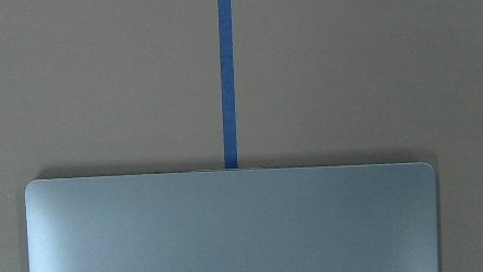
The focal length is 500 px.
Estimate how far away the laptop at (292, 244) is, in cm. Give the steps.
Real size ≈ 30.8 cm
Opposite edges: (28, 244), (437, 244)
Apparent size = 437 − 28 = 409 px
Distance from the camera = focal length × real size / apparent size = 500 × 30.8 / 409 = 37.7 cm
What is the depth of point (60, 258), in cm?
38.5
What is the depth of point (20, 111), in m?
0.39
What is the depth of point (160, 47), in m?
0.39
